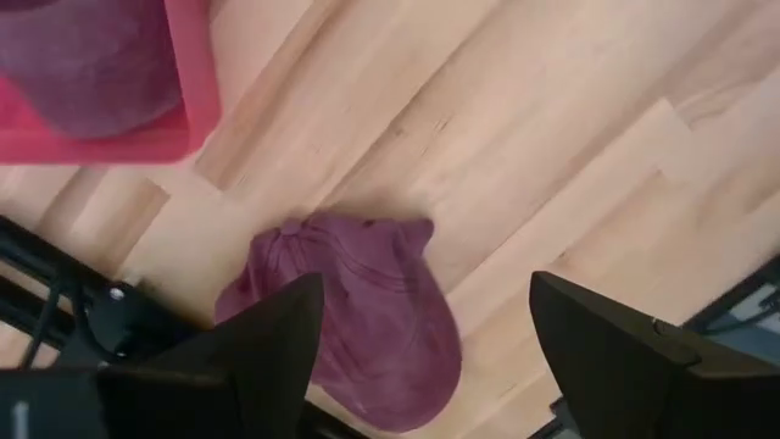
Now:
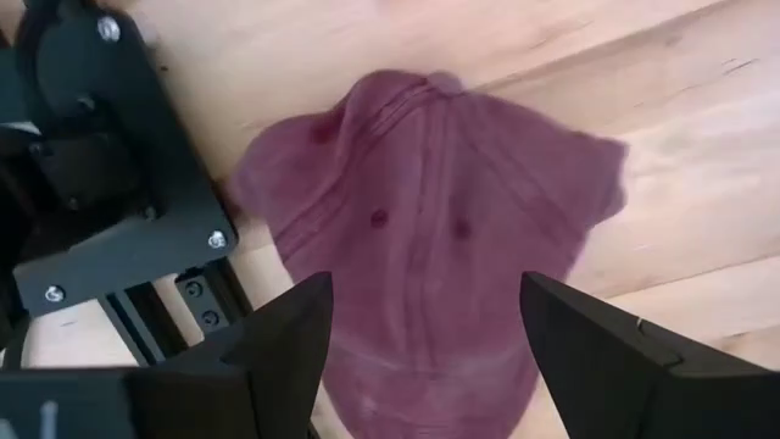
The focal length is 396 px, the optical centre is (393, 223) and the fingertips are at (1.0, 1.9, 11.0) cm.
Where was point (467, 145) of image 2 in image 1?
[318, 253]
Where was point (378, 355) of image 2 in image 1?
[338, 382]
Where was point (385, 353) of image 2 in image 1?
[342, 380]
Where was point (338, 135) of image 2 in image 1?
[251, 288]
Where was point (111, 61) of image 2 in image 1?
[126, 306]
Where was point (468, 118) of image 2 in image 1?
[310, 241]
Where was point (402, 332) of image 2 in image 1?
[339, 367]
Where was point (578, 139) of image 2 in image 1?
[366, 227]
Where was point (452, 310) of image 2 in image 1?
[362, 342]
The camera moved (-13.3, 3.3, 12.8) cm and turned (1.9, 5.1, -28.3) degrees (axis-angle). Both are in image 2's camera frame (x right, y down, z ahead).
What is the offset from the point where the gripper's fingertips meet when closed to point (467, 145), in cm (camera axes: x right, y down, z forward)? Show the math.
In image 1: (318, 253)
Lens distortion: small
Corrected for the turn = (318, 253) rotated by (-1.9, -5.1, 28.3) degrees = (273, 218)
Parallax in x = 273 - 467 = -194 px
Pixels from centre = 273 - 393 = -120 px
Depth = (focal length × move right - pixels from centre × move ahead) / parallax = (396 × (-13.3) - (-120) × 12.8) / (-194) = (-5266.8 - (-1536)) / (-194) = -3730.8 / (-194) = 19.2 cm
Right of the camera = (x - centre x) × depth / focal length = (467 - 393) × 19.2 / 396 = 3.6 cm
Down from the camera = (y - centre y) × depth / focal length = (145 - 223) × 19.2 / 396 = -3.8 cm
Offset = (right, down, depth) - fingertips = (3.6, -3.8, 19.2) - (1.0, 1.9, 11.0) = (2.6, -5.7, 8.2) cm
Would the fingertips close on that exact spot? no
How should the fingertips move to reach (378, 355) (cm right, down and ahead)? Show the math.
In image 1: (338, 382)
Lens distortion: small
Corrected for the turn = (338, 382) rotated by (-1.9, -5.1, 28.3) degrees = (227, 345)
Parallax in x = 227 - 378 = -151 px
Pixels from centre = 227 - 393 = -166 px
Depth = (focal length × move right - pixels from centre × move ahead) / parallax = (396 × (-13.3) - (-166) × 12.8) / (-151) = (-5266.8 - (-2124.8)) / (-151) = -3142 / (-151) = 20.8 cm
Right of the camera = (x - centre x) × depth / focal length = (378 - 393) × 20.8 / 396 = -0.8 cm
Down from the camera = (y - centre y) × depth / focal length = (355 - 223) × 20.8 / 396 = 6.9 cm
Offset = (right, down, depth) - fingertips = (-0.8, 6.9, 20.8) - (1.0, 1.9, 11.0) = (-1.8, 5.0, 9.8) cm
Would the fingertips close on that exact spot? no
